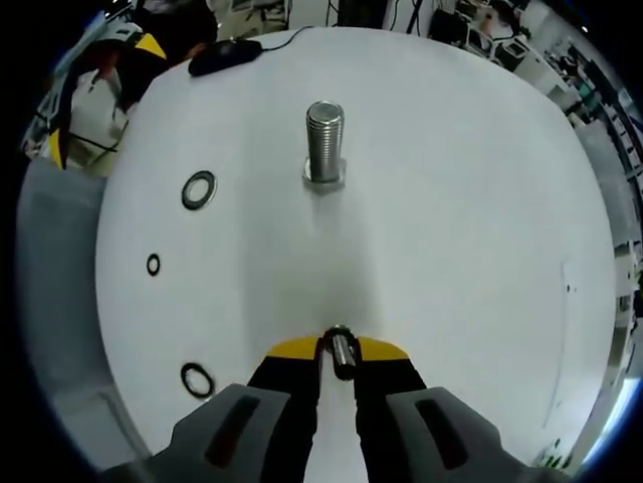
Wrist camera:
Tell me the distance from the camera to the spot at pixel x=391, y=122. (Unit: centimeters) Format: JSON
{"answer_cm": 17}
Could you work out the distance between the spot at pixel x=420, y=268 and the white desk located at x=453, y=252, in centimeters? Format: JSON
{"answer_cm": 3}
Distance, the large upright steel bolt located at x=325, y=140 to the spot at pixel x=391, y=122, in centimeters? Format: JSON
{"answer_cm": 11}
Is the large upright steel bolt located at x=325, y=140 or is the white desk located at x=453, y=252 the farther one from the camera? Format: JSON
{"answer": "white desk"}
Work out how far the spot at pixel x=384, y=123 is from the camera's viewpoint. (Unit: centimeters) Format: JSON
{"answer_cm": 16}
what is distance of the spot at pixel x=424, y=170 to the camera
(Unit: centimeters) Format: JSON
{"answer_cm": 16}
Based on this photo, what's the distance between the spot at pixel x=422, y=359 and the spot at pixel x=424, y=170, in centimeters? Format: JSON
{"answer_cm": 15}
